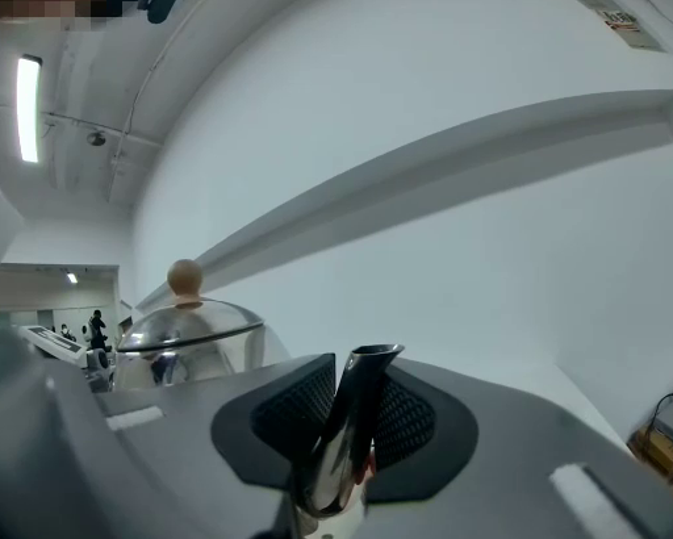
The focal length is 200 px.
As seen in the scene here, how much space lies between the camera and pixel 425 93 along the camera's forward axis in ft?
1.22

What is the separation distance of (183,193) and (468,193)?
1487 mm

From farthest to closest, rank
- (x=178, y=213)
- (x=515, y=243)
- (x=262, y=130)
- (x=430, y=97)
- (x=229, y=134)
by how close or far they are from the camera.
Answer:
(x=178, y=213) → (x=229, y=134) → (x=262, y=130) → (x=515, y=243) → (x=430, y=97)

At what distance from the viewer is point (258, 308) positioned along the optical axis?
0.91 meters

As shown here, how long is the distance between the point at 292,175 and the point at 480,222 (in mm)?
577

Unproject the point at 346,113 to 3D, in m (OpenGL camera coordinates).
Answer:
(0.021, 0.455, -0.485)

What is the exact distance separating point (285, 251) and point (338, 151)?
0.45m

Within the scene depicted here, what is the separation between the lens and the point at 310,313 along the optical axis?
2.486ft

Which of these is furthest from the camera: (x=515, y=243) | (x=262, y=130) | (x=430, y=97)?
(x=262, y=130)

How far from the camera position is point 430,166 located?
1.689 ft

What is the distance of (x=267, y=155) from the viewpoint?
641 mm

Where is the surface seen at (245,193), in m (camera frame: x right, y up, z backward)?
(-0.352, 0.283, -0.698)

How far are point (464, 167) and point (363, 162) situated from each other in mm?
306

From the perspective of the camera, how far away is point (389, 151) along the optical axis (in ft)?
1.41

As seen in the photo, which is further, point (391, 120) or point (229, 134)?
point (229, 134)

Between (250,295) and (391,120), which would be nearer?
(391,120)

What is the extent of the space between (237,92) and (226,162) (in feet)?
1.55

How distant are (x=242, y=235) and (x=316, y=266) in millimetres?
342

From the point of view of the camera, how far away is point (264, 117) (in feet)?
2.18

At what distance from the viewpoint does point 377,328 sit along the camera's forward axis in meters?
0.63

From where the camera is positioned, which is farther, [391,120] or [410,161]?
[410,161]

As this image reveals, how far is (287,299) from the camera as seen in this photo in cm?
81.5

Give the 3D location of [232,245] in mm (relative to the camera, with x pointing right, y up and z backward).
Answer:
(-484, 108, -866)
